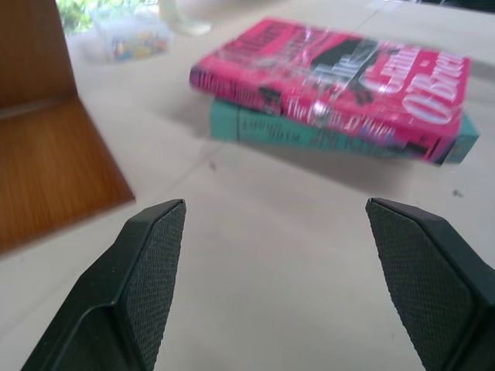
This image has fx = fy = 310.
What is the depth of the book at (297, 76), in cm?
26.6
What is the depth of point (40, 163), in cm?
26.2
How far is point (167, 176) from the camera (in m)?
0.265
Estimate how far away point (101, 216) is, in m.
0.233
